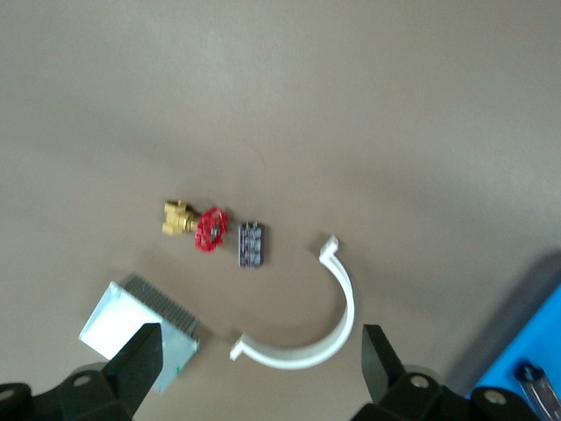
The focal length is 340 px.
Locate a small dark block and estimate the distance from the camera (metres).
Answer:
(252, 244), 0.375 metres

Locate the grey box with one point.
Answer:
[131,324]

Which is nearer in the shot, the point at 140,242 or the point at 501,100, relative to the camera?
the point at 501,100

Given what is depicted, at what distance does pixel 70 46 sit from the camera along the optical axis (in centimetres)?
37.2

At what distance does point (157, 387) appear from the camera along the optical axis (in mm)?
432

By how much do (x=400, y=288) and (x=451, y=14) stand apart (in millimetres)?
286

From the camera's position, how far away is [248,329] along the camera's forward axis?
0.44 m

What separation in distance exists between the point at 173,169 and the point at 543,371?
1.562ft

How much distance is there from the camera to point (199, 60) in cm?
35.8

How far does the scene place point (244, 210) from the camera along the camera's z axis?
1.294ft

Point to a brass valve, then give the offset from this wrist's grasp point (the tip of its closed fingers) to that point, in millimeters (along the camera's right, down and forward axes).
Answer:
[195, 224], offset (-88, -51, 215)

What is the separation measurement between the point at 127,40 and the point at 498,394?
42.4 centimetres

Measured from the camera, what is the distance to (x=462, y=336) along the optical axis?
399 mm

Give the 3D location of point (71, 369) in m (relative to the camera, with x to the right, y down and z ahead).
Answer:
(-0.311, 0.228, 0.494)

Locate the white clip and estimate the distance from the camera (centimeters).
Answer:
(337,337), 39.9 centimeters

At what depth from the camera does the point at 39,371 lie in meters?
0.50

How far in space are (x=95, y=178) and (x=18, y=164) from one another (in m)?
0.10

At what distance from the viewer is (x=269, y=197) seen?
1.267ft

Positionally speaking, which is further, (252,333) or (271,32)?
(252,333)

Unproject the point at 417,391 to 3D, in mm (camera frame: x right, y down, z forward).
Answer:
(40, 52, 99)

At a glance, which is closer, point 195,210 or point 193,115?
point 193,115
